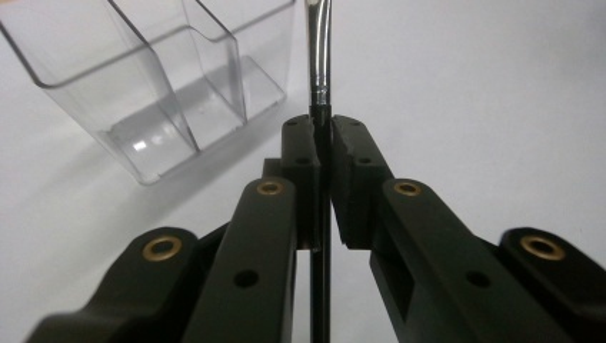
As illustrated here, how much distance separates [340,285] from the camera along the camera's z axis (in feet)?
0.631

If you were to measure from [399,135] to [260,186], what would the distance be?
18.7 centimetres

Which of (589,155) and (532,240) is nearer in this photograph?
(532,240)

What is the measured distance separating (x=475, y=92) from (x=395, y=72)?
72 mm

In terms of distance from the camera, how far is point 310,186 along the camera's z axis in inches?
3.44

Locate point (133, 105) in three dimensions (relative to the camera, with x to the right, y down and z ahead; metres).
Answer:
(-0.081, -0.032, 0.147)

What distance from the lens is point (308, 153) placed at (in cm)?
9.3

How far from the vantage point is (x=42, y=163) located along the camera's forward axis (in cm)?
20.8

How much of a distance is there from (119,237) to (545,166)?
0.314 meters

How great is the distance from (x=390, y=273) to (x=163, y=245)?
0.054 m

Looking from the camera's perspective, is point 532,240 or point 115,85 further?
point 115,85

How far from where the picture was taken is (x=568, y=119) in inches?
10.45

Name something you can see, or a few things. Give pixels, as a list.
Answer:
- clear plastic organizer (163, 86)
- slim black paintbrush (319, 65)

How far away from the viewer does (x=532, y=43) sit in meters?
0.303

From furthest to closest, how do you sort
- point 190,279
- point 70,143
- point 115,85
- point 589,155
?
point 589,155
point 70,143
point 115,85
point 190,279

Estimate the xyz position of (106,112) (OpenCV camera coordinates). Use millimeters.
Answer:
(-89, -27, 139)

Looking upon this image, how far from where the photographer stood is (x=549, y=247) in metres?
0.064

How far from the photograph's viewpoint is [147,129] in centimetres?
16.6
